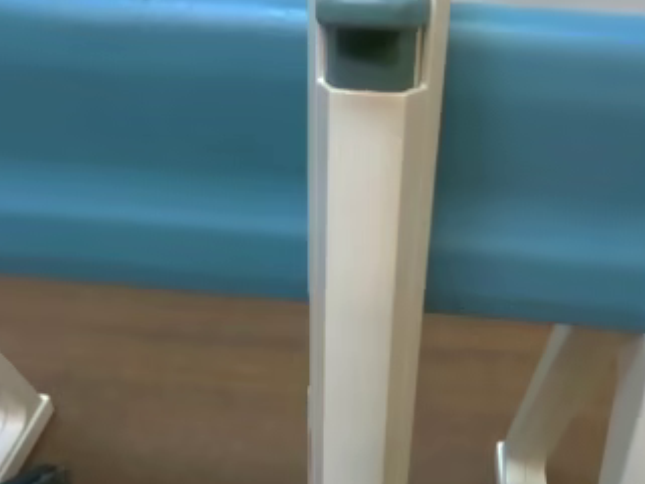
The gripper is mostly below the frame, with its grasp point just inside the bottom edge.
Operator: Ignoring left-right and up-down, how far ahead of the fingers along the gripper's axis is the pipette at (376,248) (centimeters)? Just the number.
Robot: 4.8
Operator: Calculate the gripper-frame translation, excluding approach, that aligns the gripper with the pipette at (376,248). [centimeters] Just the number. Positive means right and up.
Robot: -0.2, 1.4
